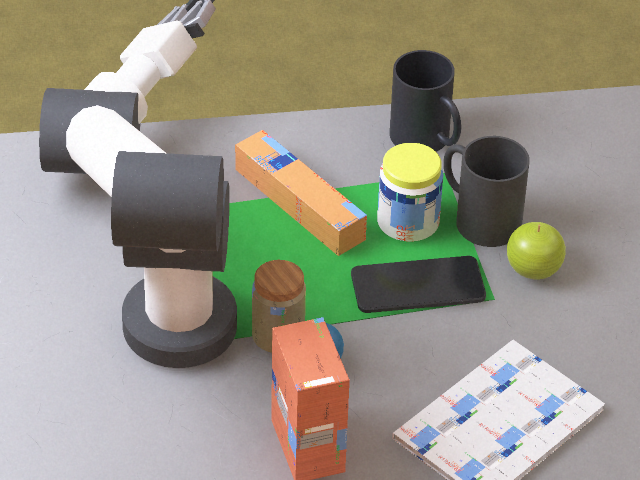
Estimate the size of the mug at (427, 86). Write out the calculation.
Physical size ≈ 11.8 cm
Edge pixels: (424, 144), (429, 51)
Size in pixels = √((429 − 424)² + (144 − 51)²) = 93 px
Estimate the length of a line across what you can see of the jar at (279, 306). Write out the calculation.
Physical size ≈ 6.0 cm
Edge pixels: (252, 306), (304, 306)
Size in pixels = 304 − 252 = 52 px
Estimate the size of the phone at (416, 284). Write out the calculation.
Physical size ≈ 15.5 cm
Edge pixels: (354, 290), (481, 278)
Size in pixels = √((481 − 354)² + (290 − 278)²) = 128 px
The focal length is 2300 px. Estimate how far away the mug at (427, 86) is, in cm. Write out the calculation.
Distance from the camera = focal length × physical size / size in pixels = 2300 × 11.8 / 93 = 291.8 cm
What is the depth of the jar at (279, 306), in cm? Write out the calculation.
Distance from the camera = focal length × physical size / size in pixels = 2300 × 6.0 / 52 = 265.4 cm
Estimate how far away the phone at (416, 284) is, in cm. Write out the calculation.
Distance from the camera = focal length × physical size / size in pixels = 2300 × 15.5 / 128 = 278.5 cm
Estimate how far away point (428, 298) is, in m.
2.759
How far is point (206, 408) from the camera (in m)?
2.640
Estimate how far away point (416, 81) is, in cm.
296.4
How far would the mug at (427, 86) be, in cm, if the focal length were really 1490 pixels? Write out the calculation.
Distance from the camera = focal length × physical size / size in pixels = 1490 × 11.8 / 93 = 189.1 cm
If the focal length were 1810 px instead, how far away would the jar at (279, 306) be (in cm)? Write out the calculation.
Distance from the camera = focal length × physical size / size in pixels = 1810 × 6.0 / 52 = 208.8 cm
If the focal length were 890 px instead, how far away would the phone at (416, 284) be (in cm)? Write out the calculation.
Distance from the camera = focal length × physical size / size in pixels = 890 × 15.5 / 128 = 107.8 cm
